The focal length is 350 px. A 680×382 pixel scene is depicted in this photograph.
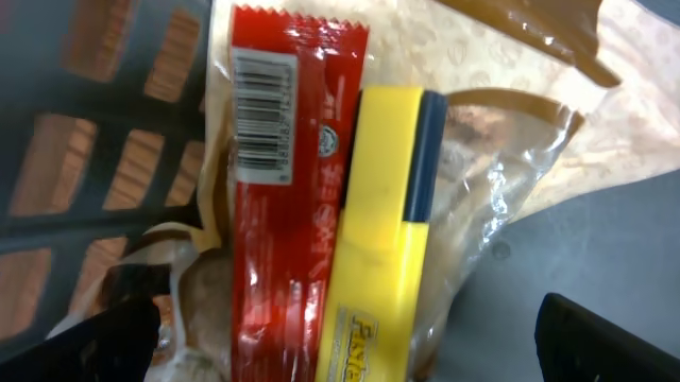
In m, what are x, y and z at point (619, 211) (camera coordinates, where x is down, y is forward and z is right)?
(0.007, 0.122, 0.099)

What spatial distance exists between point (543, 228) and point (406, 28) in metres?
0.087

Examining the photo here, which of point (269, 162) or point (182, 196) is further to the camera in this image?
point (182, 196)

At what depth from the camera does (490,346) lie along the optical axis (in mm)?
132

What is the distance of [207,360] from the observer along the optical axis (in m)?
0.118

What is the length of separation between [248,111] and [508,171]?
7.4 centimetres

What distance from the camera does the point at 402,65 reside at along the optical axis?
93mm

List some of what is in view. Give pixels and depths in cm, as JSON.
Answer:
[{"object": "red packet", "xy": [281, 212], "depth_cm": 9.0}]

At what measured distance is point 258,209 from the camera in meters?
0.090

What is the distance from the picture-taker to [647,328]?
0.125 m

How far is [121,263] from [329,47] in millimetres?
100

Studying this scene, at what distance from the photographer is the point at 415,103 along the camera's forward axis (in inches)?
3.16

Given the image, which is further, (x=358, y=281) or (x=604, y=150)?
(x=604, y=150)

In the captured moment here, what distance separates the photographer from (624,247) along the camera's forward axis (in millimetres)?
123

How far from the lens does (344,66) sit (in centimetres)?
8.4

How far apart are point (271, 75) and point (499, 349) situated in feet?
0.420

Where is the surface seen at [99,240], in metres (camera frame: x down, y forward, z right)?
(0.015, 0.107, -0.076)
